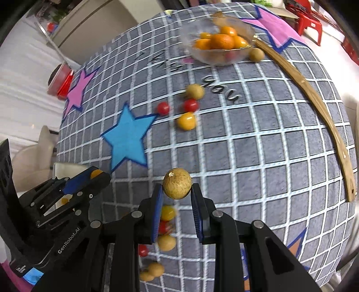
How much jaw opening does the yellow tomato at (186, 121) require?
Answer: Just about 2.6 cm.
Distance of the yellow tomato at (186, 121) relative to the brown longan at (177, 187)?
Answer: They're about 9.6 cm apart.
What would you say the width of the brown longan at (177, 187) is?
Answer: I'd estimate 2.4 cm.
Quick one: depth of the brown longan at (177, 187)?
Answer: 10.9 cm from the camera.
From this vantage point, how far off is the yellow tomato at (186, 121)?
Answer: Roughly 17.5 cm.
